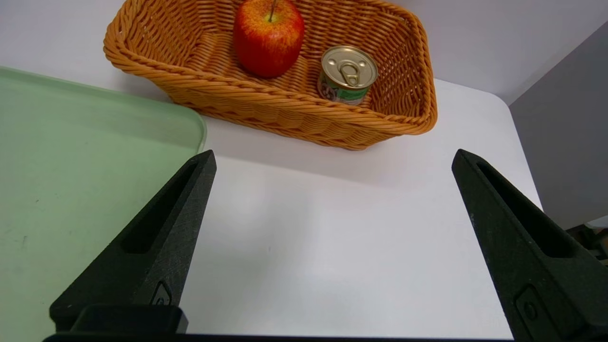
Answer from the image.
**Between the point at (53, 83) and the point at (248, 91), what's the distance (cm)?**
21.4 cm

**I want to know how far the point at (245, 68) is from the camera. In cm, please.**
36.9 cm

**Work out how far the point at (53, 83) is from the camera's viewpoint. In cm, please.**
30.5 cm

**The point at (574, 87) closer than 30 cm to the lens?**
no

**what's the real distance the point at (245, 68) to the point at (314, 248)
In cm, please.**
22.7 cm

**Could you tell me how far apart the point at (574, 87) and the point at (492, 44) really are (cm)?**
25.5 cm

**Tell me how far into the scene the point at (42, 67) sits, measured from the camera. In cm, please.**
32.3 cm

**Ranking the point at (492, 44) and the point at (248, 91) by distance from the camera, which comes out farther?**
the point at (492, 44)

